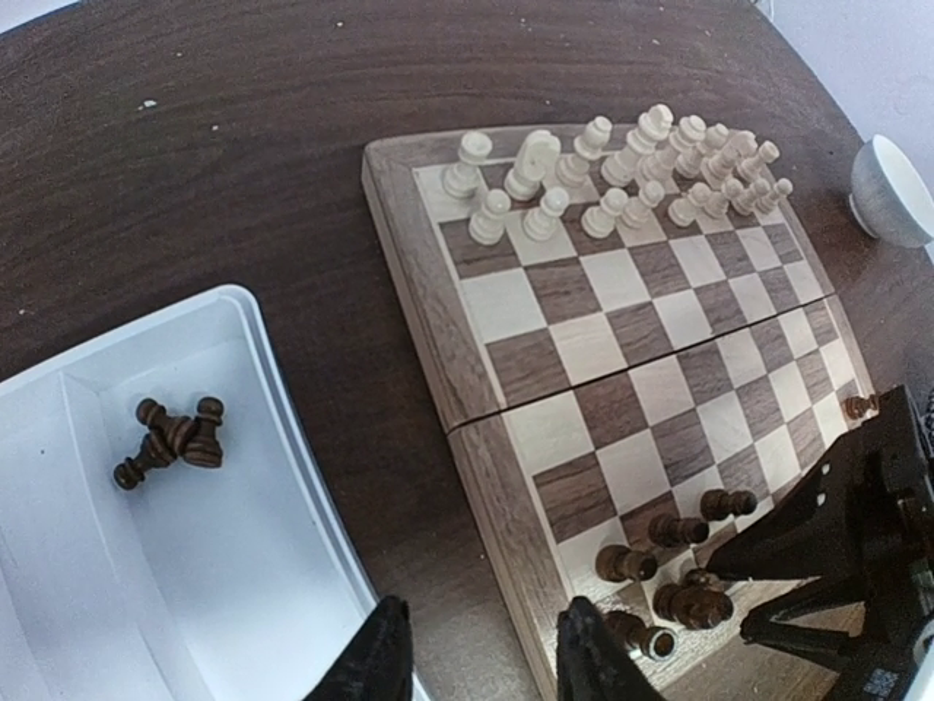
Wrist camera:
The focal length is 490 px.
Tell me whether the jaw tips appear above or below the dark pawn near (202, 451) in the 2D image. below
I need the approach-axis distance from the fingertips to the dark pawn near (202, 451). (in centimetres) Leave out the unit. 7.4
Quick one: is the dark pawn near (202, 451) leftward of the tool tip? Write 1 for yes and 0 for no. 1
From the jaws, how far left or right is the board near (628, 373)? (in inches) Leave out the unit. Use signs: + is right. +2.5
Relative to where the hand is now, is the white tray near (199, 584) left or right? left
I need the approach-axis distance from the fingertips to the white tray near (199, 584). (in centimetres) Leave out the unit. 4.7
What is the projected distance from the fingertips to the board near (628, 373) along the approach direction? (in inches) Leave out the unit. 5.2
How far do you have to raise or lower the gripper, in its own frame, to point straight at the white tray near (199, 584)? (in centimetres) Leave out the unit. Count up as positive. -6.1
